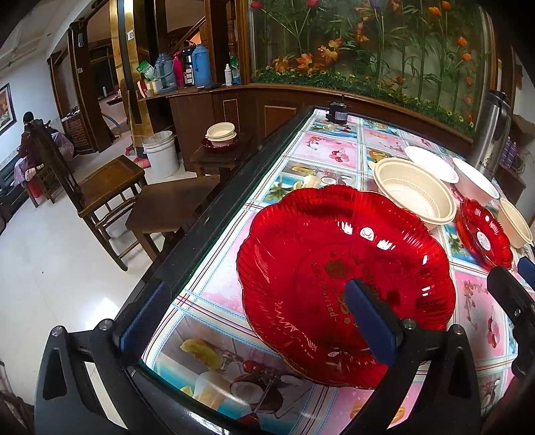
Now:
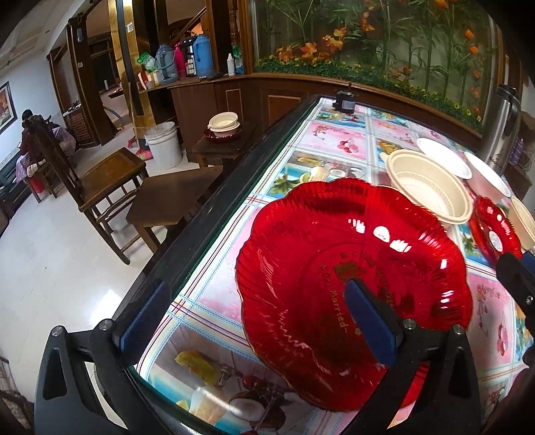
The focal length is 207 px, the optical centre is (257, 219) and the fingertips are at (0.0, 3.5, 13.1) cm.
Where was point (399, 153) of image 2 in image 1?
[387, 161]
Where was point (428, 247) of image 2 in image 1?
[412, 246]
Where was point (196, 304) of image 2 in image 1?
[200, 297]
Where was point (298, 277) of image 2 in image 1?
[292, 273]
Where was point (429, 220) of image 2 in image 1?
[413, 221]
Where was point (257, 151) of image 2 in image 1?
[254, 161]
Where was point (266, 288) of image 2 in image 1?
[264, 282]
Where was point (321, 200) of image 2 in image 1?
[312, 205]
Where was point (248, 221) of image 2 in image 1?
[246, 224]
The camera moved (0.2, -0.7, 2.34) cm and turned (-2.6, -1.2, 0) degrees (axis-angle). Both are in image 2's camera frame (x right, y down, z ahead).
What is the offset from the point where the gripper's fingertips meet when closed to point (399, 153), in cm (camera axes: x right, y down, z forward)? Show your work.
Same point in image 1: (387, 161)
Lens distortion: too large to triangulate
Depth ≈ 23.6 cm
Right of the camera ≈ 20.6 cm
Down from the camera ≈ -9.4 cm
From the fingertips = (right, down, depth) − fingertips = (20.6, -9.4, 23.6) − (0.0, 3.5, 13.1) = (20.6, -12.9, 10.5) cm
Would closing now pinch that exact spot? no
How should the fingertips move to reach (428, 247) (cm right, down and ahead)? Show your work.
Same point in image 1: (412, 246)
Lens distortion: too large to triangulate
Depth ≈ 16.0 cm
Right of the camera ≈ 18.1 cm
Down from the camera ≈ 3.0 cm
From the fingertips = (right, down, depth) − fingertips = (18.1, 3.0, 16.0) − (0.0, 3.5, 13.1) = (18.1, -0.5, 2.9) cm
Would closing now pinch that exact spot? no
